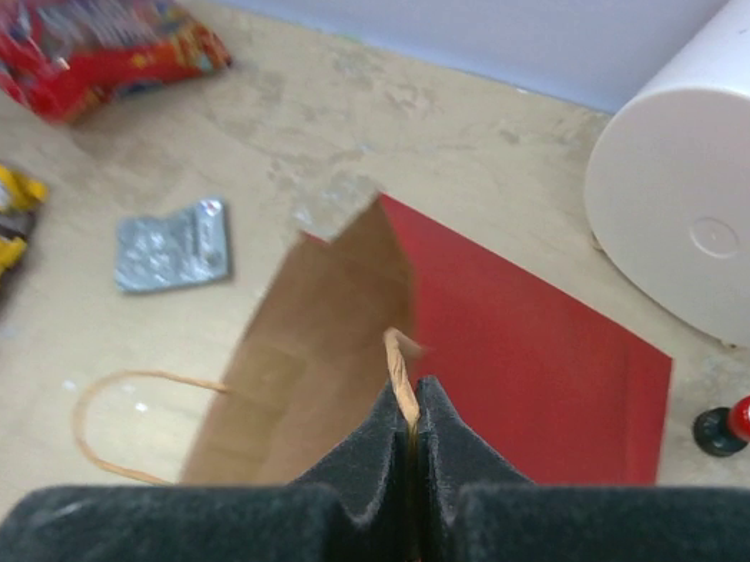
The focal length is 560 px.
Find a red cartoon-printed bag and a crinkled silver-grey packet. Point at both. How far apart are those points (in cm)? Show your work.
Red cartoon-printed bag: at (69, 45), depth ≈ 52.0 cm
Crinkled silver-grey packet: at (181, 249), depth ≈ 54.2 cm
Offset across the image ≈ 21.3 cm
Depth offset = 54.2 - 52.0 = 2.2 cm
Total distance = √(offset across the image² + depth offset²) = √(21.3² + 2.2²) = 21.4 cm
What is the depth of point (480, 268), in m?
0.521
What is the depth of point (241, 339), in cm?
51.6
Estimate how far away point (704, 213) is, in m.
0.399
